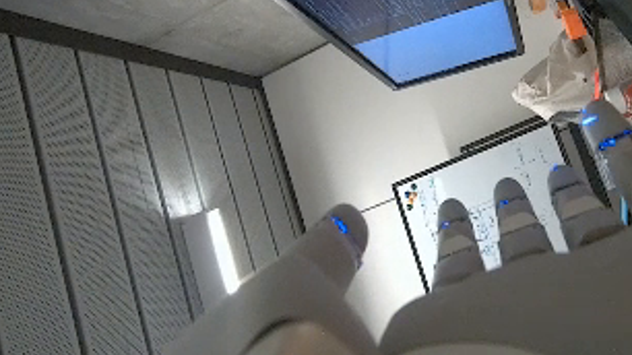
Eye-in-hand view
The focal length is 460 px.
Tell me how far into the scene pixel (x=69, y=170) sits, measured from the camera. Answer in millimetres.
Somewhere near 1676 mm.

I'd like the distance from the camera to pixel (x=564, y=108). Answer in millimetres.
It's roughly 1187 mm from the lens.

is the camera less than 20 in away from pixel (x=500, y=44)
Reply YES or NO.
NO

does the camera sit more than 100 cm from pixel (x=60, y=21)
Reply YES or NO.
YES

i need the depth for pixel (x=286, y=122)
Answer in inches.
About 108.6 in from the camera.

